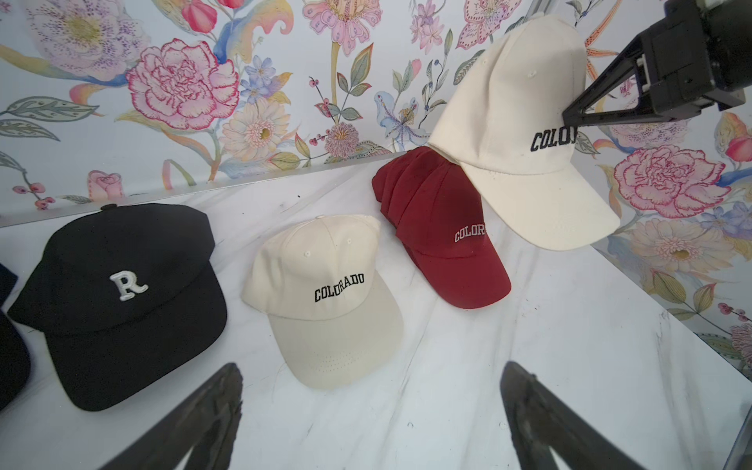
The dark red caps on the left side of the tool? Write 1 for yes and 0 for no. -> 0
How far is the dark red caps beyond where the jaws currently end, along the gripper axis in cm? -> 31.8 centimetres
